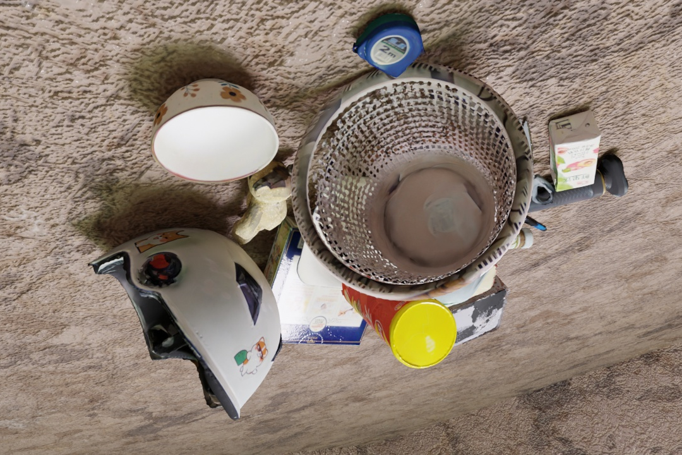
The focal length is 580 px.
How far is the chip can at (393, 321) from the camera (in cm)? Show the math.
Opposite edges: (345, 299), (454, 319)
Actual size parallel to the image plane ≈ 12.9 cm
Size in the image = sqrt((454 - 345)^2 + (319 - 299)^2) = 111 px
Depth = focal length * actual size / size in the image = 580 * 12.9 / 111 = 67.4 cm
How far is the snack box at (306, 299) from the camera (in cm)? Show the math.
Opposite edges: (279, 225), (359, 344)
Actual size parallel to the image plane ≈ 20.7 cm
Size in the image = sqrt((359 - 279)^2 + (344 - 225)^2) = 143 px
Depth = focal length * actual size / size in the image = 580 * 20.7 / 143 = 84.0 cm
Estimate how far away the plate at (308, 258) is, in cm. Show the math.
Opposite edges: (290, 166), (339, 287)
Actual size parallel to the image plane ≈ 17.3 cm
Size in the image = sqrt((339 - 290)^2 + (287 - 166)^2) = 131 px
Depth = focal length * actual size / size in the image = 580 * 17.3 / 131 = 76.6 cm
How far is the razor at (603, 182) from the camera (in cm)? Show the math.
Opposite edges: (533, 188), (624, 173)
Actual size parallel to the image plane ≈ 13.4 cm
Size in the image = sqrt((624 - 533)^2 + (188 - 173)^2) = 92 px
Depth = focal length * actual size / size in the image = 580 * 13.4 / 92 = 84.5 cm
